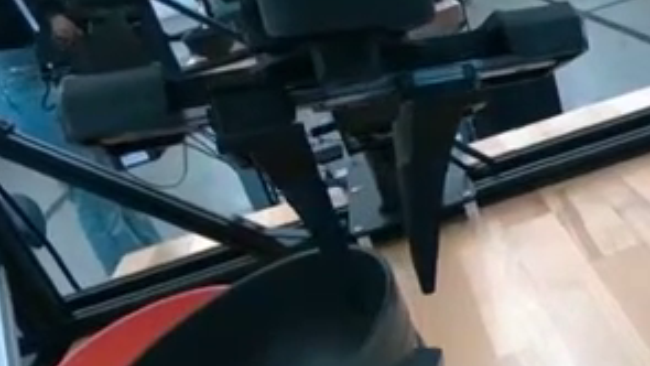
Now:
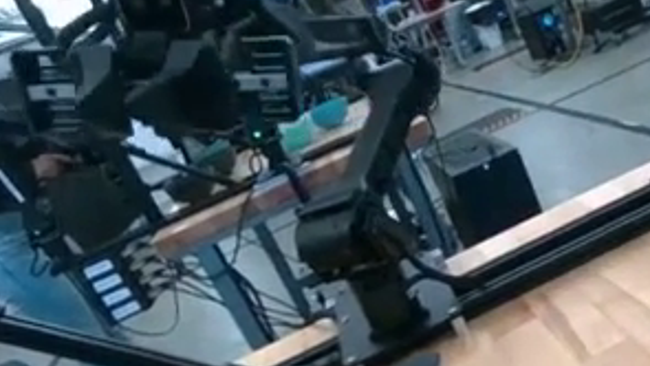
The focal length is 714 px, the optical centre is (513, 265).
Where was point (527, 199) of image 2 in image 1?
[550, 100]
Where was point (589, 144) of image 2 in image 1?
[619, 57]
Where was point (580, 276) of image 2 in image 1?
[601, 178]
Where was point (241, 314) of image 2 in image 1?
[249, 177]
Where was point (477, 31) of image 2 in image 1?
out of view
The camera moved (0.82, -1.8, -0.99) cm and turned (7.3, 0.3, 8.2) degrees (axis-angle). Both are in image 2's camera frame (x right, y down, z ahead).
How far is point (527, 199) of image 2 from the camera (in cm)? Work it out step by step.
Match in image 1: (550, 100)
Lens distortion: small
With the camera's turn undone = (550, 100) rotated by (-7.3, -0.3, -8.2) degrees = (529, 190)
Parallax in y = 190 - 199 = -9 px, too small to triangulate
Depth ≈ 269.7 cm
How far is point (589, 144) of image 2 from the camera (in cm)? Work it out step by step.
Match in image 1: (619, 57)
Lens distortion: small
With the camera's turn undone = (619, 57) rotated by (-7.3, -0.3, -8.2) degrees = (589, 140)
Parallax in y = 140 - 144 = -4 px, too small to triangulate
Depth ≈ 427.7 cm
